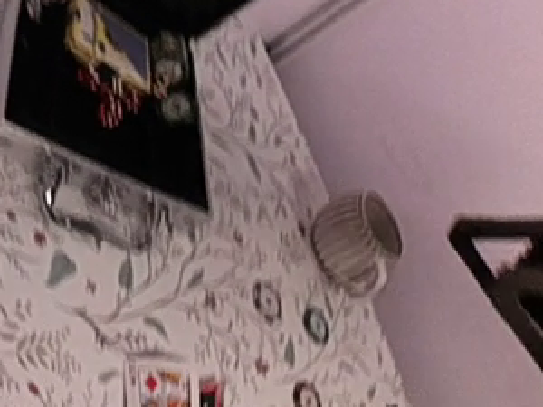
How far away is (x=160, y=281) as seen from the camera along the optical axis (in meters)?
0.472

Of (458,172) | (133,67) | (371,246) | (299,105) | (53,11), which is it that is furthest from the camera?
(299,105)

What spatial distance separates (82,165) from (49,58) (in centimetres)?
10.5

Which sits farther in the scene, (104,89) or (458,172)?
(458,172)

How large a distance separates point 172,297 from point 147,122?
15.6 centimetres

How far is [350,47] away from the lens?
0.854 m

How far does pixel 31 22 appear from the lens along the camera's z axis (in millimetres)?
453

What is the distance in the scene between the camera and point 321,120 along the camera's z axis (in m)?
0.875

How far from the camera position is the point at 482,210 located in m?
0.744

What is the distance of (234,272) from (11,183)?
0.752 ft

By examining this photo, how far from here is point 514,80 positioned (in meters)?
0.725

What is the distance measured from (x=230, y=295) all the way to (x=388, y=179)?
1.169 feet

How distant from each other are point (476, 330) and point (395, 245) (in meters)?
0.168

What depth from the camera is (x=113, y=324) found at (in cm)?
41.3

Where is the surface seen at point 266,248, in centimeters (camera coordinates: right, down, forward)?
(-0.4, 4.5, 61.9)

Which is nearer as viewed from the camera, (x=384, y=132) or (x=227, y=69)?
(x=227, y=69)

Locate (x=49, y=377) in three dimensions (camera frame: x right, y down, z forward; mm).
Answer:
(-133, 109, 352)

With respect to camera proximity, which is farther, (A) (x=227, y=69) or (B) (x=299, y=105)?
(B) (x=299, y=105)

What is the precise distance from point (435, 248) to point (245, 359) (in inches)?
14.09

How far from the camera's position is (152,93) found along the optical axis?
1.798 ft

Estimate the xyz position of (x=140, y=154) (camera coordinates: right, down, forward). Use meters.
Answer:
(-0.106, -0.039, 0.492)

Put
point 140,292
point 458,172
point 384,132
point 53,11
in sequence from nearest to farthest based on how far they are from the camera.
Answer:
point 140,292
point 53,11
point 458,172
point 384,132

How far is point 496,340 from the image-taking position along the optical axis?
2.383 feet
